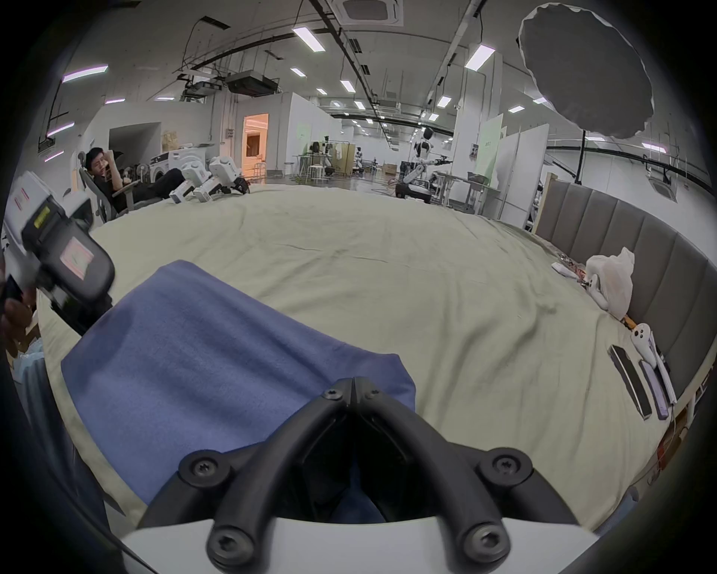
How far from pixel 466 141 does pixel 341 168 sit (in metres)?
3.97

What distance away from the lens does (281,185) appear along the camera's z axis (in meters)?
0.94

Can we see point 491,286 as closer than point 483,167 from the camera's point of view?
Yes

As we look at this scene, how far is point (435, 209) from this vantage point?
0.85 meters

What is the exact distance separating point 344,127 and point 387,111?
159.2 cm

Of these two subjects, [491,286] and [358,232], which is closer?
[491,286]

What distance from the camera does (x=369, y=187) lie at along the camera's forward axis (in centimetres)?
494.2

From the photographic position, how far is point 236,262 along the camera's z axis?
260 millimetres

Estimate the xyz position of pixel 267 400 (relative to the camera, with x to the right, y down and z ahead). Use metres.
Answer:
(-0.060, 0.074, 0.119)

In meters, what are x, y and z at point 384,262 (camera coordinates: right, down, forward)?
(0.037, -0.037, 0.313)

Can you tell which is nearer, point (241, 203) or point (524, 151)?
point (241, 203)

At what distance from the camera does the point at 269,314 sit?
0.17m

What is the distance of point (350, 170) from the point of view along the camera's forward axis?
6315 millimetres

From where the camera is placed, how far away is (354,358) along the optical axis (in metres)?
0.15

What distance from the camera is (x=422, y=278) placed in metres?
0.29

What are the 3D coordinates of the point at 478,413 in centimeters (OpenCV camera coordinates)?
(9.0, 9.4, 12.4)

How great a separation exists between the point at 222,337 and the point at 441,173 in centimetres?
421.8

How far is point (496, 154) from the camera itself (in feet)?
8.62

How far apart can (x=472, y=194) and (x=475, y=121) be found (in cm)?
239.6

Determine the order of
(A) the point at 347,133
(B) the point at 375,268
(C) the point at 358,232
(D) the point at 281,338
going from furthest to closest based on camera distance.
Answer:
(A) the point at 347,133 → (C) the point at 358,232 → (B) the point at 375,268 → (D) the point at 281,338

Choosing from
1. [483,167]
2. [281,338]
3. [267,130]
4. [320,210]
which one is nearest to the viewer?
[281,338]

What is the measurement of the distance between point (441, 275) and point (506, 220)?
3.28 meters

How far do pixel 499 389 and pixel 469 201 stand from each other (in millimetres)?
5156
